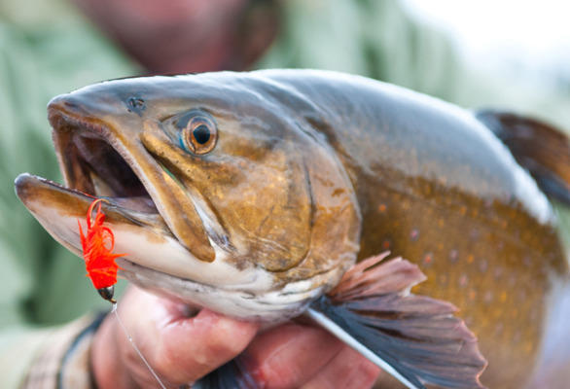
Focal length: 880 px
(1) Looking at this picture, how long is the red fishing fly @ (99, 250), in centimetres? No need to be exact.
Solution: 4 cm.
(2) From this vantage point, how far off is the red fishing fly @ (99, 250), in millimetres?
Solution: 313 mm.
